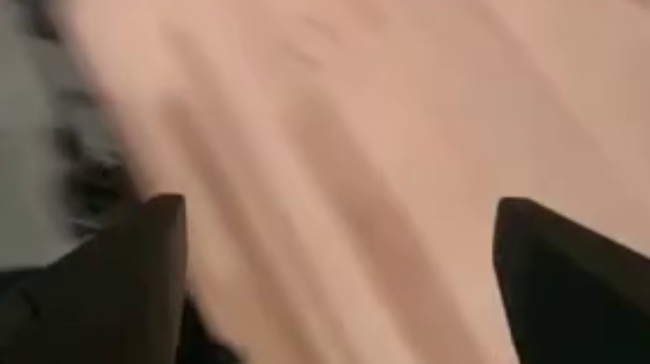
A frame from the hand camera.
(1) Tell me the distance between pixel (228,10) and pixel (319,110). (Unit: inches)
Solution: 3.3 in
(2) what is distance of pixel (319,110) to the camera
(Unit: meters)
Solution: 0.376 m
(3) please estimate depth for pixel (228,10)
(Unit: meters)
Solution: 0.409 m
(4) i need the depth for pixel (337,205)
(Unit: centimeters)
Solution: 38.1 cm
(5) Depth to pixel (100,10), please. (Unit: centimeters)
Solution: 50.4 cm
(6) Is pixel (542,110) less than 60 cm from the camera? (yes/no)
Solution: yes
